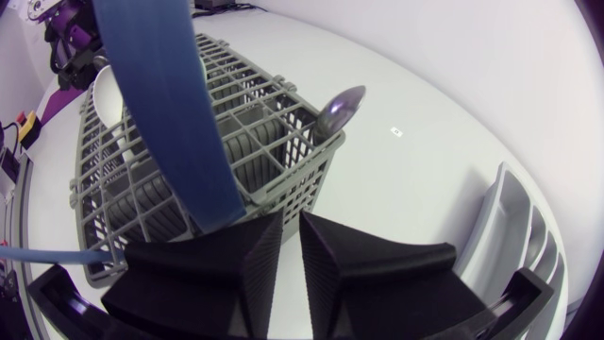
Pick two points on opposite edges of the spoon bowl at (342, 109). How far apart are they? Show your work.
Real size ≈ 1.7 cm
Opposite edges: (328, 102), (347, 121)
Apparent size = sqrt((347 - 328)^2 + (121 - 102)^2) = 27 px
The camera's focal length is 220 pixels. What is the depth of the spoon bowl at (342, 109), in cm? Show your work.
Distance from the camera = focal length * real size / apparent size = 220 * 1.7 / 27 = 13.9 cm
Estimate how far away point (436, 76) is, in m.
0.414
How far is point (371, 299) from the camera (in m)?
0.035
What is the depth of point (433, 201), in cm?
22.4
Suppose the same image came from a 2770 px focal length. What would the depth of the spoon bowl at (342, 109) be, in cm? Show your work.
Distance from the camera = focal length * real size / apparent size = 2770 * 1.7 / 27 = 174.4 cm
